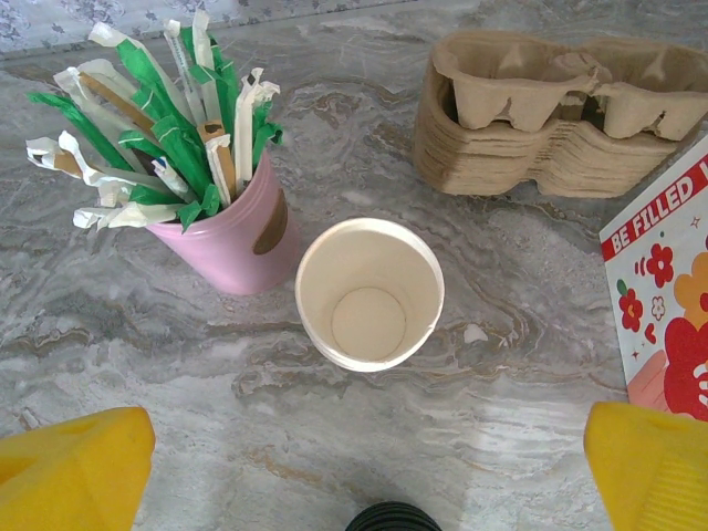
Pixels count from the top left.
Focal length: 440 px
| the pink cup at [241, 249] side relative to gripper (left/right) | left |
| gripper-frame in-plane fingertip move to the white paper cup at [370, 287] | right 0.5 centimeters; down 10.0 centimeters |
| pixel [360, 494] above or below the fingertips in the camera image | below |
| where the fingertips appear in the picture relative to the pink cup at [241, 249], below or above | below |
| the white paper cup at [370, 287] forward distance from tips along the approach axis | 25.0 centimeters |
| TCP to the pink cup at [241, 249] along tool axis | 23.4 centimeters |
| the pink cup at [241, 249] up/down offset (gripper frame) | down 5.9 centimeters |
